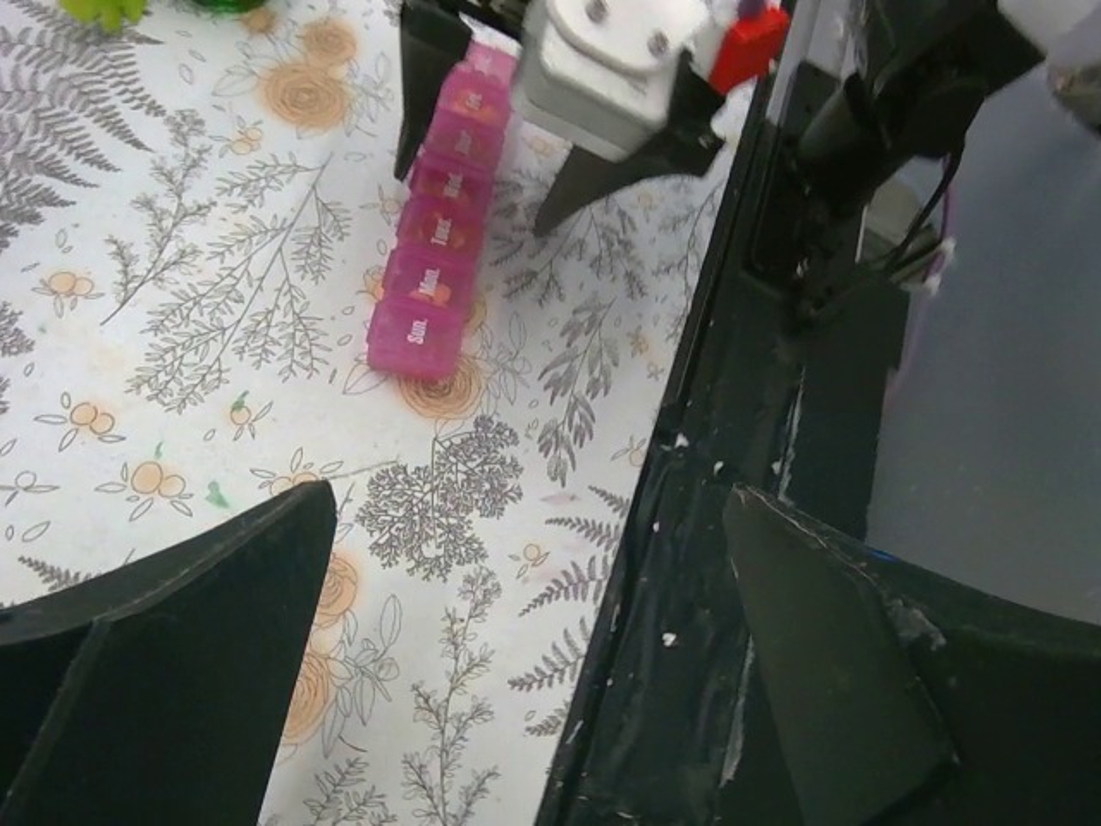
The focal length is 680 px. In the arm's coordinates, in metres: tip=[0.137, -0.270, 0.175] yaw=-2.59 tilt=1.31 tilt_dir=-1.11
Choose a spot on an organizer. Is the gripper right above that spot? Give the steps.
Organizer: at (439, 258)
Spot straight below the gripper: (420, 601)
Offset right in the picture: about -0.008 m (measured parallel to the ground, though from here the point appears right of the landing spot)
Offset up in the picture: about 0.151 m
Picture right, in the arm's axes = (cos(yaw), sin(yaw)) = (cos(-2.59), sin(-2.59)) = (-0.852, -0.524)
Picture up, in the arm's axes = (-sin(yaw), cos(yaw)) = (0.524, -0.852)
Move = offset right * picture right + offset up * picture up = -0.008 * (-0.852, -0.524) + 0.151 * (0.524, -0.852) = (0.086, -0.124) m
Target = tip + move = (0.137, -0.270) + (0.086, -0.124) = (0.223, -0.394) m
Distance to move = sqrt(0.086^2 + (-0.124)^2) = 0.151 m
Lined up (within 0.02 m)? 0.151 >= 0.02, so no
